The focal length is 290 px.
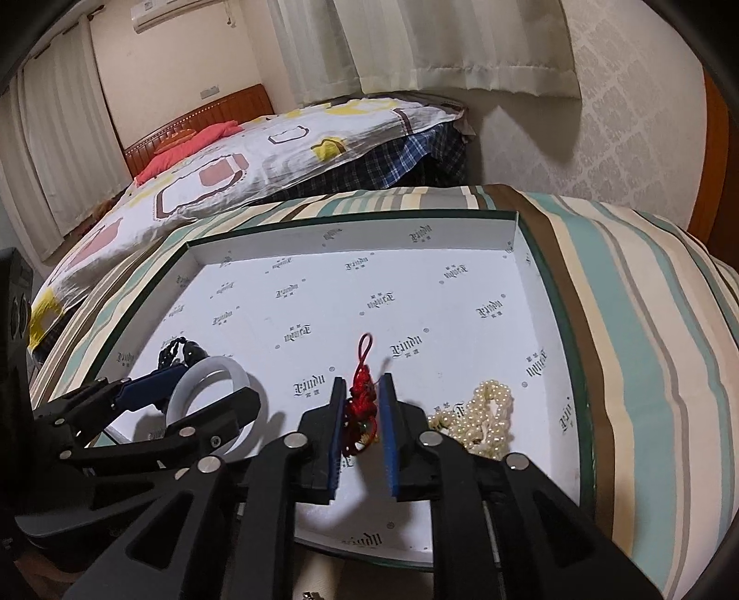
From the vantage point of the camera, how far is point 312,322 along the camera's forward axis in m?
0.19

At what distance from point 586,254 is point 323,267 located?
22.5 cm

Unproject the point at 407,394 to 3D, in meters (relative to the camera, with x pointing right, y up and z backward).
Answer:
(0.024, -0.040, -0.140)

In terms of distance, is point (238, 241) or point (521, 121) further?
point (521, 121)

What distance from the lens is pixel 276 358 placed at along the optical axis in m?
0.17

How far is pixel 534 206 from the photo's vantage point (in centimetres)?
24.2

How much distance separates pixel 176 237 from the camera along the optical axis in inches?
16.00

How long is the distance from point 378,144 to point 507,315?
2.149ft

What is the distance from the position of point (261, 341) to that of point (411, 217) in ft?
0.47

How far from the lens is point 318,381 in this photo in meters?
0.16

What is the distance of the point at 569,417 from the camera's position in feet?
0.30

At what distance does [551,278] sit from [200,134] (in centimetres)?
234.5

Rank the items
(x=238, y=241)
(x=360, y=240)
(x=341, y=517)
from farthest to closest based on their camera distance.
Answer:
(x=238, y=241)
(x=360, y=240)
(x=341, y=517)

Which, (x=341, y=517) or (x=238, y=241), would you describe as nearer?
(x=341, y=517)

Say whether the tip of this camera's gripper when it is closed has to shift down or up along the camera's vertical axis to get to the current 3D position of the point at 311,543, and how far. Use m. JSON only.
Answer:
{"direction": "down", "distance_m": 0.061}

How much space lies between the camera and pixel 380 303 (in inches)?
7.45

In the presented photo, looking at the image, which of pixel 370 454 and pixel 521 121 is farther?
pixel 521 121

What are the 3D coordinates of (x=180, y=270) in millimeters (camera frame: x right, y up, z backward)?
(-197, 51, -263)

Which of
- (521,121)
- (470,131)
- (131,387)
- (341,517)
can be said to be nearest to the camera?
(341,517)

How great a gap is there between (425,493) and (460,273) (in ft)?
0.52

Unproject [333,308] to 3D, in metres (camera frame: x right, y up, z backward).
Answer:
(-0.019, 0.006, -0.194)

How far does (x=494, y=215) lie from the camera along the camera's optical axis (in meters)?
0.18

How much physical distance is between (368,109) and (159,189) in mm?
677

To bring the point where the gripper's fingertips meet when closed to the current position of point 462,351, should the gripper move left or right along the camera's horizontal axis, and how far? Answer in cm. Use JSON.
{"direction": "right", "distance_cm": 5.5}

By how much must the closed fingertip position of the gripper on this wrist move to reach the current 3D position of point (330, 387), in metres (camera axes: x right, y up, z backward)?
(-0.018, -0.002, -0.023)

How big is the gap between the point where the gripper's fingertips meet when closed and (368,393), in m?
0.007

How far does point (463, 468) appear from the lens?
0.07 metres
